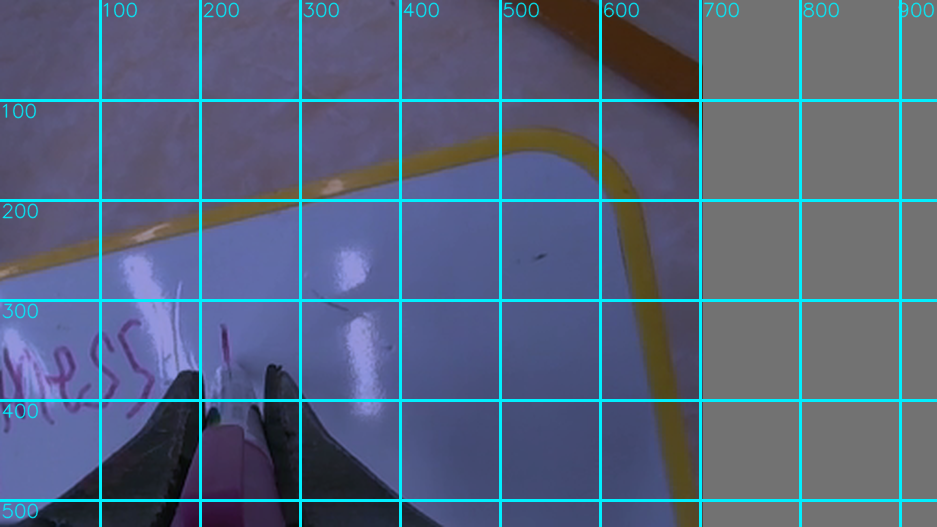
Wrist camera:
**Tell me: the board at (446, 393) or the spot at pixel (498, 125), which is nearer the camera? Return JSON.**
{"estimate": "board at (446, 393)"}

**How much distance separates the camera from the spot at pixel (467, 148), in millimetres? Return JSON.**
{"estimate_mm": 185}

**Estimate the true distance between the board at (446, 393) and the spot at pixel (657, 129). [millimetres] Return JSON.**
{"estimate_mm": 226}

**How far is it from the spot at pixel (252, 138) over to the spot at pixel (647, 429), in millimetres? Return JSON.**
{"estimate_mm": 343}

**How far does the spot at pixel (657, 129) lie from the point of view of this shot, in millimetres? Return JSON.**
{"estimate_mm": 365}

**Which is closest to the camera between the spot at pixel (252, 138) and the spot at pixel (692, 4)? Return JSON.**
{"estimate": "spot at pixel (692, 4)"}

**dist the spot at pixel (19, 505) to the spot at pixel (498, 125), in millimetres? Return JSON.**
{"estimate_mm": 297}

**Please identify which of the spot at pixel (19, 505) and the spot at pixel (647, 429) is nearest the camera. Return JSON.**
{"estimate": "spot at pixel (647, 429)"}

